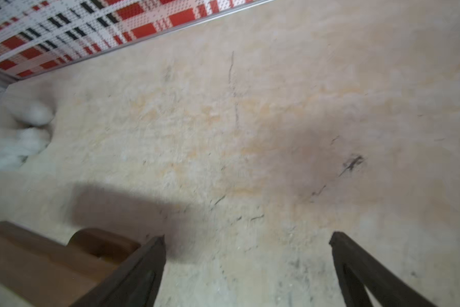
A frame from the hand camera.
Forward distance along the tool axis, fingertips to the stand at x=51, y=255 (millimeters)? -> Looks like 43 mm.
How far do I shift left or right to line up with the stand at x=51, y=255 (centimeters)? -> Approximately 19.0 cm to the left.
